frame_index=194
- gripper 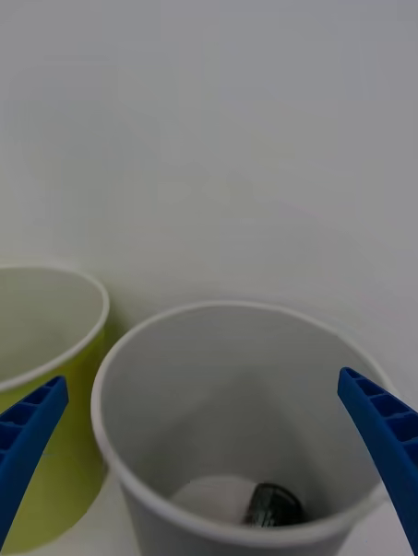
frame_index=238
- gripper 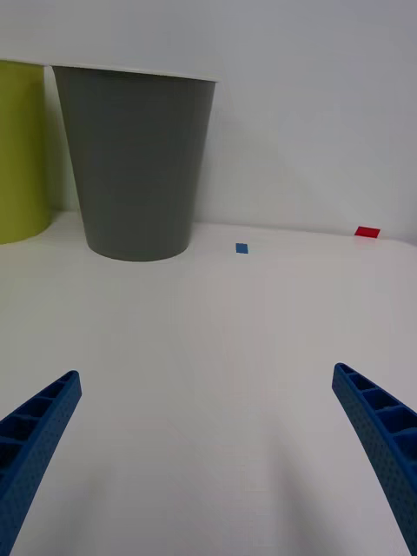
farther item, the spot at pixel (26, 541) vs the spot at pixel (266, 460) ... spot at pixel (266, 460)
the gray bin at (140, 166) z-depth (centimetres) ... 40.1
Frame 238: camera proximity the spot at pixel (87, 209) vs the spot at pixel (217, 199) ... spot at pixel (87, 209)
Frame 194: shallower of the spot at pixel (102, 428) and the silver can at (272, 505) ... spot at pixel (102, 428)
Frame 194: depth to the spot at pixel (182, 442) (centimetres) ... 38.1
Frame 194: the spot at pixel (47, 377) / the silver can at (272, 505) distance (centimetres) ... 25.1
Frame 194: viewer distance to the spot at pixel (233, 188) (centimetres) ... 31.5
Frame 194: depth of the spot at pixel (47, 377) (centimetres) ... 25.6
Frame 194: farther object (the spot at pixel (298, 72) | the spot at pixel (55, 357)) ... spot at pixel (55, 357)
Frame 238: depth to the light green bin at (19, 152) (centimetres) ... 44.2
